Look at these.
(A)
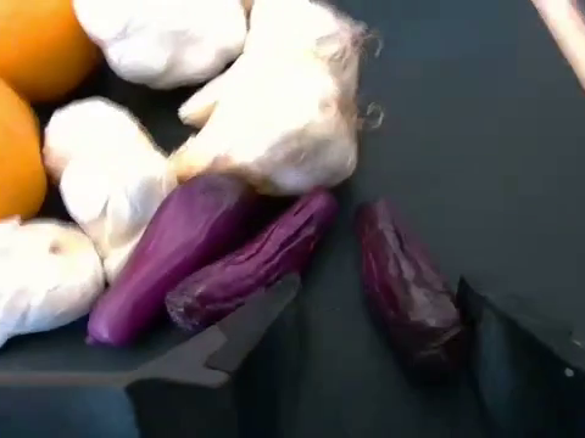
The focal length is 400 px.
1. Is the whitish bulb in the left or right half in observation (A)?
Left.
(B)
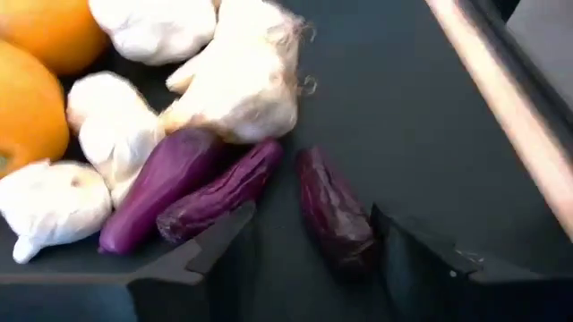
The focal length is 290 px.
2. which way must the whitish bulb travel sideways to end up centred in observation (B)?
Right.
